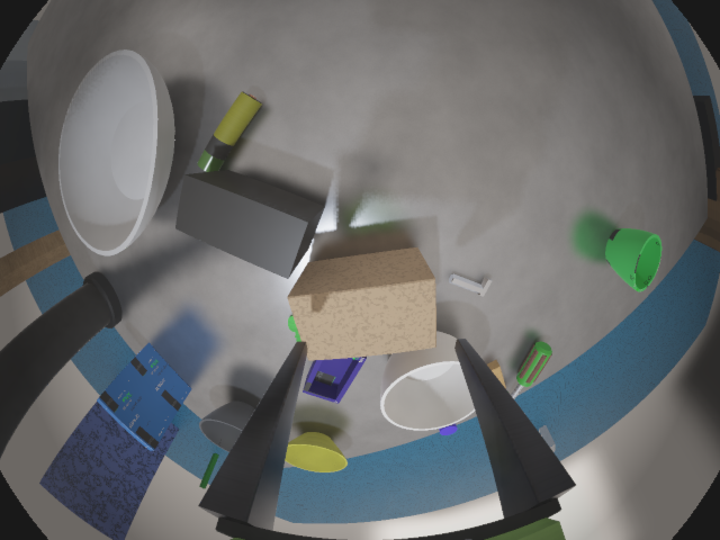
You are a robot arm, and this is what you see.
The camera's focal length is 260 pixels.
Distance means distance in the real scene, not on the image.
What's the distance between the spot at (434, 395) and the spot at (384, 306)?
0.16 metres
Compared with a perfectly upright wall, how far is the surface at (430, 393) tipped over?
20°
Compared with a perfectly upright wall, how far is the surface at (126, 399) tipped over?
0°
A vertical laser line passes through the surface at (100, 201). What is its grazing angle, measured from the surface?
41°
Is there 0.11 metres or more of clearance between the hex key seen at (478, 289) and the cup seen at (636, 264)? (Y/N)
Y
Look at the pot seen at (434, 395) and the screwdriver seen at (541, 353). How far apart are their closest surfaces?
0.08 metres
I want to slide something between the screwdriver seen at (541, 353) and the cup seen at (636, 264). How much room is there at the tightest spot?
0.12 metres
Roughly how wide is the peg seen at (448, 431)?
0.02 metres
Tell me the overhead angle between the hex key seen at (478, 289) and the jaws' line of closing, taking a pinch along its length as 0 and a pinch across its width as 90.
20°
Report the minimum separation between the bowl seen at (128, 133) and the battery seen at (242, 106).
0.02 metres
